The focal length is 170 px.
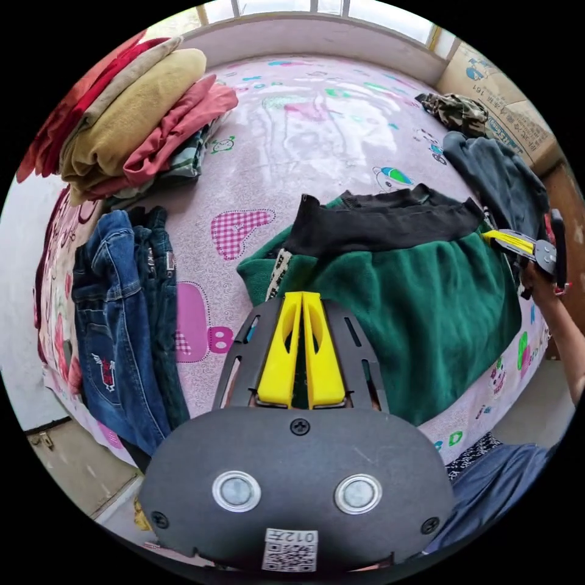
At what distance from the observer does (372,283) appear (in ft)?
0.58

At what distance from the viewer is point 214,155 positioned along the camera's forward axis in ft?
0.84

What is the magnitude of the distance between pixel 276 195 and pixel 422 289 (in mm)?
246

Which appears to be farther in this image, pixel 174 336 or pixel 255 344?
pixel 174 336

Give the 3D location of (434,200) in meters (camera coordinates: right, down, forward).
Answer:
(0.271, -0.190, 0.234)

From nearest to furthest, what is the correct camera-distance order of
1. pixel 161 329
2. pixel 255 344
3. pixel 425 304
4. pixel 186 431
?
pixel 186 431
pixel 255 344
pixel 425 304
pixel 161 329

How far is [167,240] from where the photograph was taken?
8.90 inches

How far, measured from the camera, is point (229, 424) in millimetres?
46

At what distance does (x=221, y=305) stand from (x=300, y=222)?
0.499 ft

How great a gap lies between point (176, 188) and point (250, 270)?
0.26 metres

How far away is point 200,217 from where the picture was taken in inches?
9.46

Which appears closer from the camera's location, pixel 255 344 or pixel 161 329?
pixel 255 344

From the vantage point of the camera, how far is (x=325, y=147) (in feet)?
0.84

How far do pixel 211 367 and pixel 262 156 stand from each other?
1.212 feet

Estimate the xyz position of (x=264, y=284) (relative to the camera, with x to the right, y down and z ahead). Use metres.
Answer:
(-0.034, -0.015, 0.189)

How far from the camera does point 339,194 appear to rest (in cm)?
24.3

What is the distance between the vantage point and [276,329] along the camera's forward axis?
0.09 meters

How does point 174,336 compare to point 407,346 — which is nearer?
point 407,346

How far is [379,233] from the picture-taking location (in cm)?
19.2

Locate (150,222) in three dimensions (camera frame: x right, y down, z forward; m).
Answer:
(-0.251, -0.131, 0.216)

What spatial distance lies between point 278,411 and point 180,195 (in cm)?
37.0

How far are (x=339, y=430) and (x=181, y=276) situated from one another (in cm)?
28.0

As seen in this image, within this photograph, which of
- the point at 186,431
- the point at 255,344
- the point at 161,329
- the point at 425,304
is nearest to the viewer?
the point at 186,431
